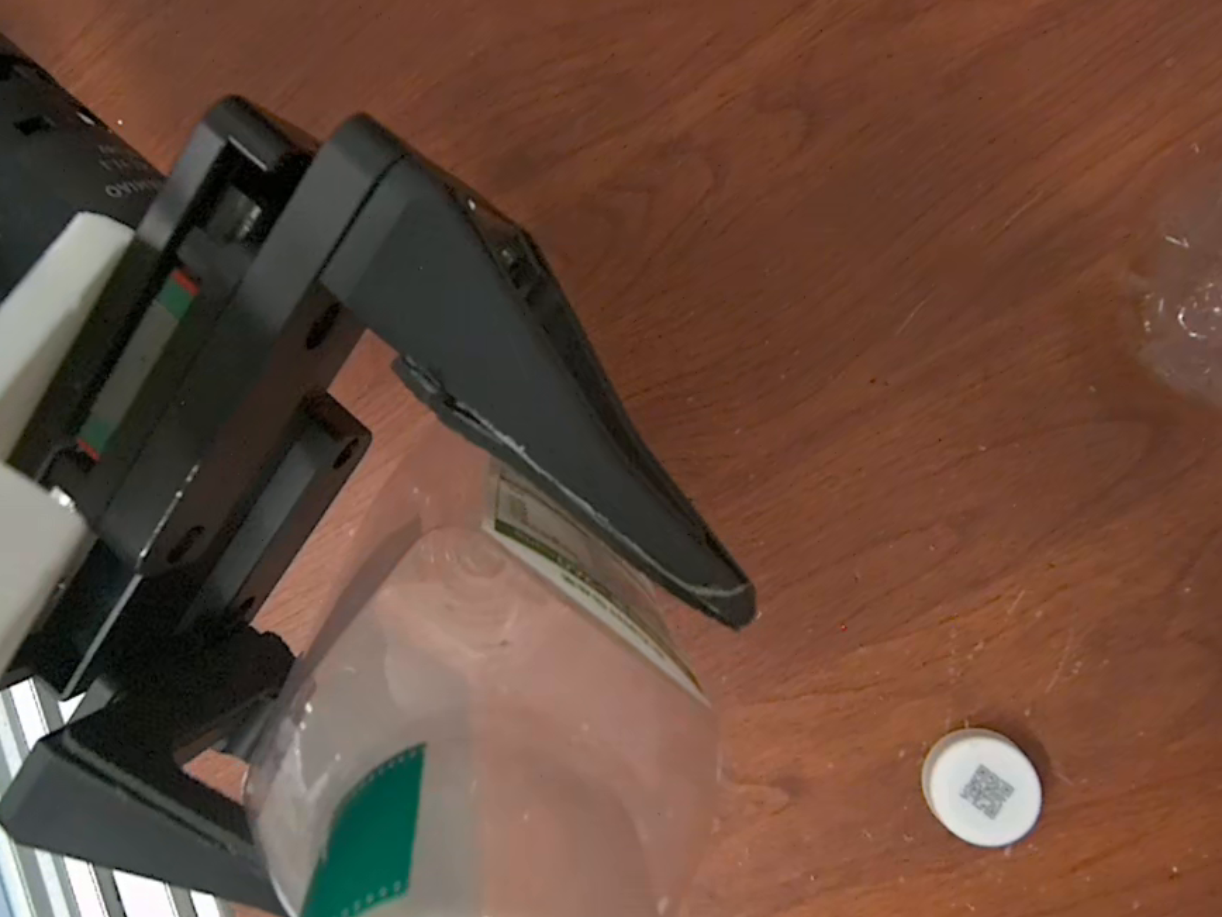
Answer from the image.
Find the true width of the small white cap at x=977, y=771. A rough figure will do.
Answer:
Approximately 3 cm.
